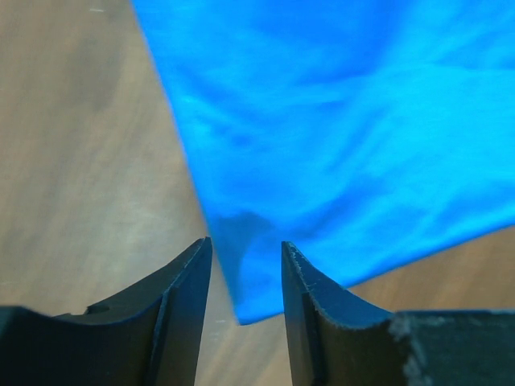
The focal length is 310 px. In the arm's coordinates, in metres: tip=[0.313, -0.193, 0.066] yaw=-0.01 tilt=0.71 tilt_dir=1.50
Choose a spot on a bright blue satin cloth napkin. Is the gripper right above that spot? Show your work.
Bright blue satin cloth napkin: pixel (346, 126)
Spot straight below the gripper: (244, 224)
Error right in the image ≈ 0.063 m
Error up in the image ≈ 0.062 m
Image right, in the arm's axes = (cos(yaw), sin(yaw)) = (cos(-0.01), sin(-0.01)) = (1.000, -0.010)
Image up, in the arm's axes = (-sin(yaw), cos(yaw)) = (0.010, 1.000)
Move = error right × image right + error up × image up = 0.063 × (1.000, -0.010) + 0.062 × (0.010, 1.000) = (0.064, 0.061) m
New position = tip + move = (0.313, -0.193) + (0.064, 0.061) = (0.377, -0.132) m
Length of the move = √(0.064² + 0.061²) = 0.088 m
Lined up (within 0.02 m)? 0.088 ≥ 0.02, so no
